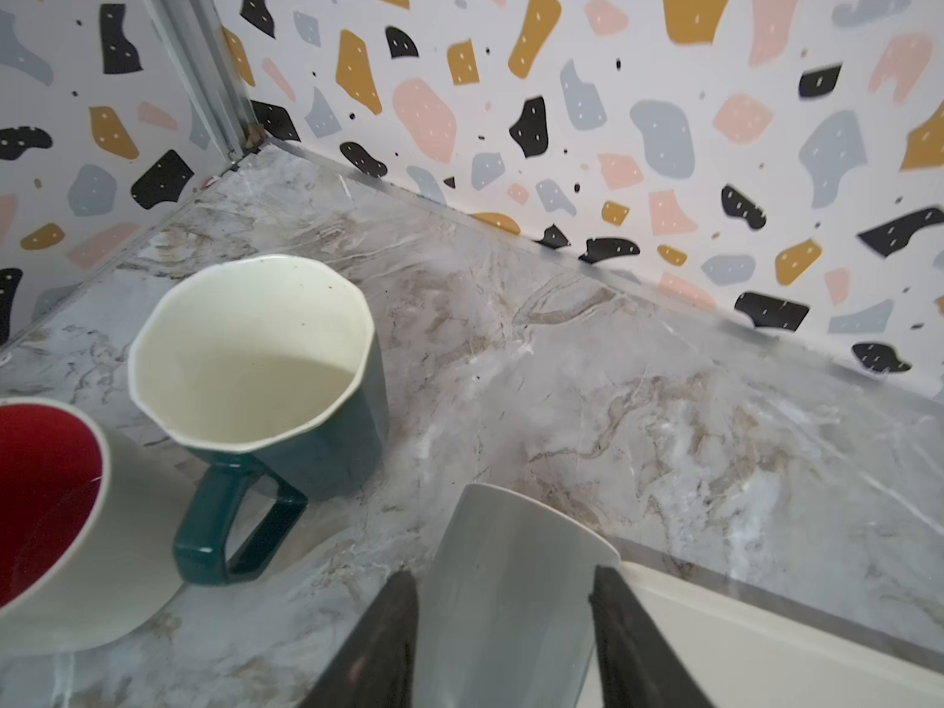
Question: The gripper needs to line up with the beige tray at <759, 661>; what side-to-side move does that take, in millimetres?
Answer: Should be 135 millimetres to the right.

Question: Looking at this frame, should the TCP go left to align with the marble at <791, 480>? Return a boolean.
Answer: false

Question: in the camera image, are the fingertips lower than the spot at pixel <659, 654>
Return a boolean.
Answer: False.

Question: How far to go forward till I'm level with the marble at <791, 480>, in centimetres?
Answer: 15.1 centimetres in the pointing direction.

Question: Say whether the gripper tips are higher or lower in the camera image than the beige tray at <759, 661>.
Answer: The gripper tips are higher in the camera image.

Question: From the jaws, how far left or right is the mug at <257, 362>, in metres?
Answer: Looks like 0.122 metres to the left.

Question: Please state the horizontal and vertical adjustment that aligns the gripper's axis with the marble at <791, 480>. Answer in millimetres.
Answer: Shift 193 millimetres to the right and 105 millimetres down.

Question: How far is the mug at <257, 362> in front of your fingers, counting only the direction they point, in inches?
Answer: It's 4.5 inches.

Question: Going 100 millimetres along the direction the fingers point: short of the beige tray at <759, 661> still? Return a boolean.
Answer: false

